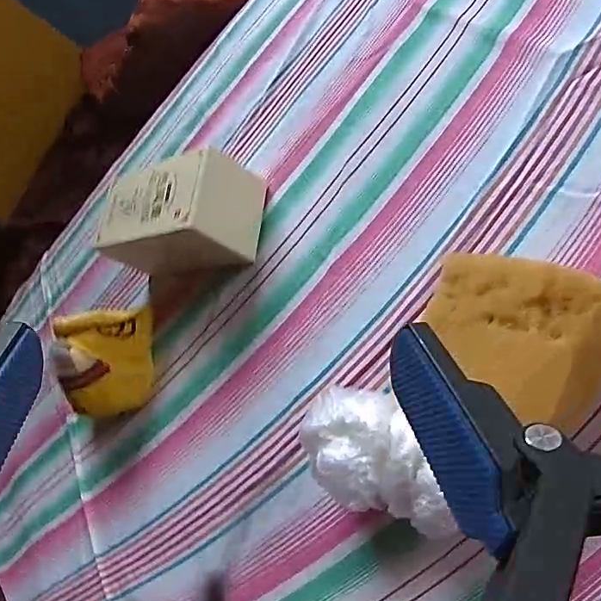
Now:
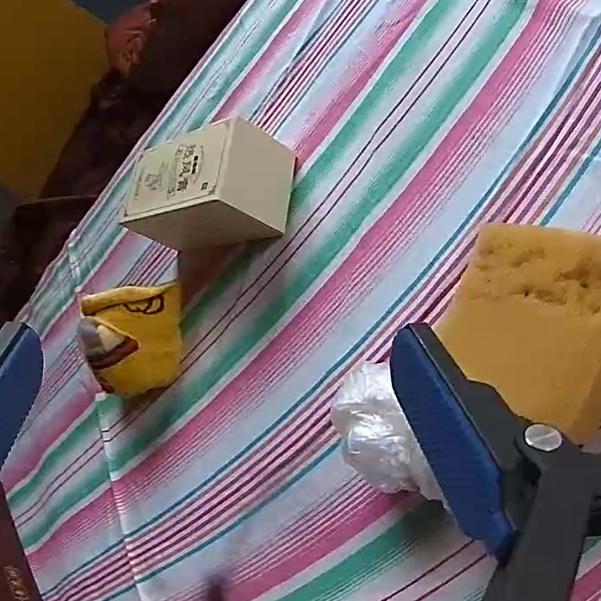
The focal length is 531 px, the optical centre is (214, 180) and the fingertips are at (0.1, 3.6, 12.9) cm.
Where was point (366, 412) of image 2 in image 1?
[334, 434]
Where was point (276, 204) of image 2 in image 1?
[247, 233]
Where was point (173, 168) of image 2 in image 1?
[147, 194]
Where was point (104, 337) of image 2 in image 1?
[76, 359]
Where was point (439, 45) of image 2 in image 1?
[410, 79]
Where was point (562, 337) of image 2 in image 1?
[525, 361]
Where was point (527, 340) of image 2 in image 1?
[491, 364]
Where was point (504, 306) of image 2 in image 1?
[468, 332]
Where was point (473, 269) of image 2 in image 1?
[440, 297]
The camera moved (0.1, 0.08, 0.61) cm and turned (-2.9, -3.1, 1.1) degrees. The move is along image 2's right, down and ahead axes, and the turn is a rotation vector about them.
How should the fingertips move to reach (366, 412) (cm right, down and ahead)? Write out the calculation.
Same point in image 1: (334, 434)
Lens distortion: too large to triangulate
Estimated depth ≈ 16.2 cm
Right of the camera ≈ 5.1 cm
Down from the camera ≈ 7.9 cm
Offset = (right, down, depth) - fingertips = (5.1, 7.9, 16.2) - (0.1, 3.6, 12.9) = (5.0, 4.3, 3.3) cm
If I closed now, would that point be between the fingertips? no
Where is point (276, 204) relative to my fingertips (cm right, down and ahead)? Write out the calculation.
Same point in image 1: (247, 233)
Lens distortion: small
Without the rotation = (247, 233) rotated by (2.9, 3.1, -1.1) degrees = (277, 205)
Parallax in x = 277 - 276 = 1 px, too small to triangulate
Estimated depth ≈ 29.1 cm
Right of the camera = (x - centre x) * depth / focal length = (276 - 214) * 29.1 / 531 = 3.4 cm
Down from the camera = (y - centre y) * depth / focal length = (204 - 180) * 29.1 / 531 = 1.3 cm
Offset = (right, down, depth) - fingertips = (3.4, 1.3, 29.1) - (0.1, 3.6, 12.9) = (3.3, -2.3, 16.2) cm
If I closed now, would that point be between the fingertips? no
